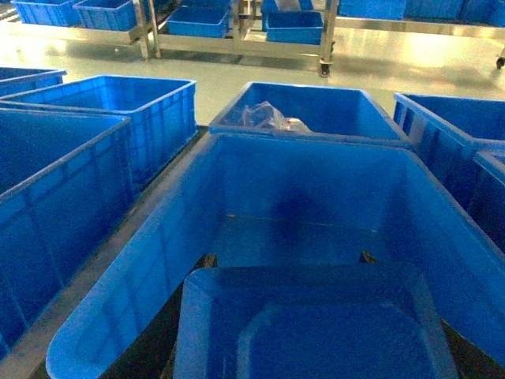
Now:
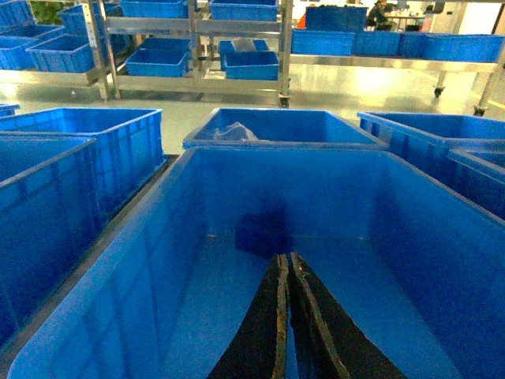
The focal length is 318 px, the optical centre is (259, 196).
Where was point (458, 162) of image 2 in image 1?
[482, 167]
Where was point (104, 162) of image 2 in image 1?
[138, 138]
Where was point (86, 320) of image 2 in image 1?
[105, 310]
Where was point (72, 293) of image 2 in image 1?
[96, 285]
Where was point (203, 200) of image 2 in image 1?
[224, 183]
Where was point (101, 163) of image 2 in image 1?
[135, 140]
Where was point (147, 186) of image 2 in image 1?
[178, 159]
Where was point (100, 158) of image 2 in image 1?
[134, 134]
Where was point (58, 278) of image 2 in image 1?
[95, 245]
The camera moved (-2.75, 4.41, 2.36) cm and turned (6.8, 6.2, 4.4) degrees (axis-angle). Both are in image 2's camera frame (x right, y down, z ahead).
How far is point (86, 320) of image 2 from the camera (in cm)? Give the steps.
In image 1: (105, 310)
Lens distortion: small
Without the rotation = (105, 310) rotated by (-6.8, -6.2, -4.4) degrees = (62, 378)
Shift in y = 378 − 320 = 58 px
Pixels from centre = 378 − 196 = 182 px
Depth = (focal length × move down − pixels from centre × move ahead) ÷ shift = (318 × 4.41 − 182 × 2.36) ÷ 58 = (1402.38 − 429.52) ÷ 58 = 972.86 ÷ 58 = 16.8 cm
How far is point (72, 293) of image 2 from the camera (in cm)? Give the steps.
In image 1: (96, 285)
Lens distortion: small
Without the rotation = (96, 285) rotated by (-6.8, -6.2, -4.4) degrees = (51, 350)
Shift in y = 350 − 293 = 57 px
Pixels from centre = 350 − 196 = 154 px
Depth = (focal length × move down − pixels from centre × move ahead) ÷ shift = (318 × 4.41 − 154 × 2.36) ÷ 57 = (1402.38 − 363.44) ÷ 57 = 1038.94 ÷ 57 = 18.2 cm
